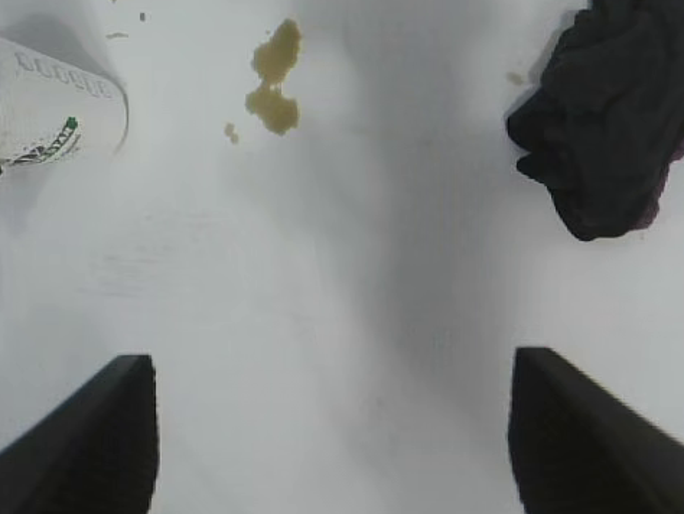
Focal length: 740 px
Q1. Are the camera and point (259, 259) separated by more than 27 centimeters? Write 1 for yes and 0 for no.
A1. 1

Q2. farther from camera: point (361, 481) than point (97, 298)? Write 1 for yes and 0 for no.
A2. 0

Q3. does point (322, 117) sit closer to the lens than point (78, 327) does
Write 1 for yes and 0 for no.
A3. 1

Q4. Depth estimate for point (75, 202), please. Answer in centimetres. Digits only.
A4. 51.0

